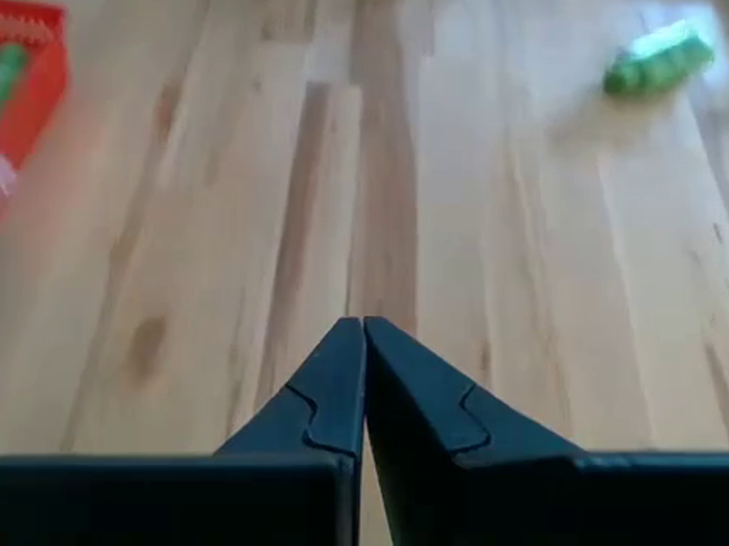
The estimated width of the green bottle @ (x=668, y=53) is 4.6 cm.
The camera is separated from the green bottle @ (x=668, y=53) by 43.4 cm.
